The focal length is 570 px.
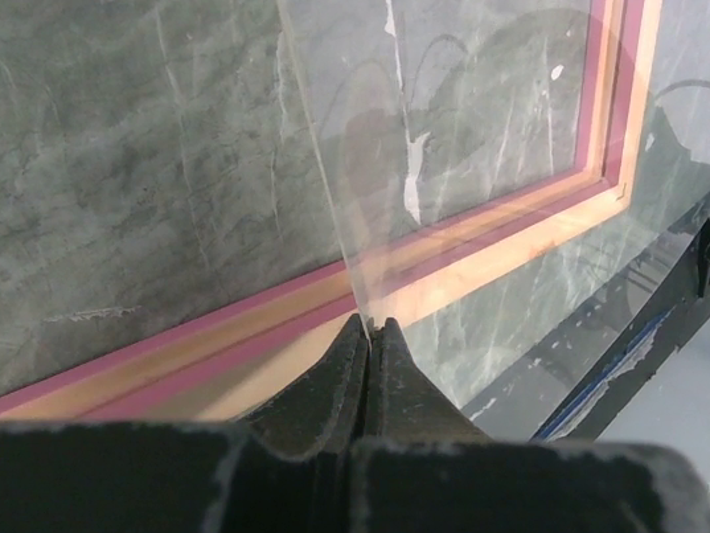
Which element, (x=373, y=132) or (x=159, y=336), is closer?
(x=159, y=336)

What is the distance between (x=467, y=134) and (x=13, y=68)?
0.456 ft

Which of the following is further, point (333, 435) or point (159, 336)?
point (159, 336)

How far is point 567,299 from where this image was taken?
0.970 feet

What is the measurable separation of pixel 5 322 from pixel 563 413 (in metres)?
0.294

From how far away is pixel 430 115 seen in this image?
0.189 meters

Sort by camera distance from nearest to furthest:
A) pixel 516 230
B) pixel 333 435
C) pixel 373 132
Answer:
pixel 333 435 → pixel 373 132 → pixel 516 230

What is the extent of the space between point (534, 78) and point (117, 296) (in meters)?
0.169

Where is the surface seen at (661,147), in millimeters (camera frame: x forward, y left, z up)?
(309, -174, 68)

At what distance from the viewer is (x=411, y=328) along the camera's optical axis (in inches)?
8.60

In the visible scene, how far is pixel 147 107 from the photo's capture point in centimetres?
13.3

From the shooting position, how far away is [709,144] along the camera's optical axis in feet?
1.159

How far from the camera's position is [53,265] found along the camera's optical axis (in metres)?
0.132

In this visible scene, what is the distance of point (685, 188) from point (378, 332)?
1.027 ft

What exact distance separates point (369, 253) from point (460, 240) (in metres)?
0.035

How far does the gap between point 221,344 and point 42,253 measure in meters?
0.049

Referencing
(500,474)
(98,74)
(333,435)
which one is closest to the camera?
(500,474)

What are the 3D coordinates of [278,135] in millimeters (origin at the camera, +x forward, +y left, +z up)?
(156, 20, 35)

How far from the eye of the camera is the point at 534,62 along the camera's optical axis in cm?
21.4

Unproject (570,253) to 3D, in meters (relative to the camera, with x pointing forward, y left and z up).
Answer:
(0.280, -0.109, 0.007)

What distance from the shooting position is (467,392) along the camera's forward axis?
261 millimetres

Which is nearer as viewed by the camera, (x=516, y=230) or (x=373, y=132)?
(x=373, y=132)

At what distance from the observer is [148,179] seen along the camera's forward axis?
13.9 centimetres
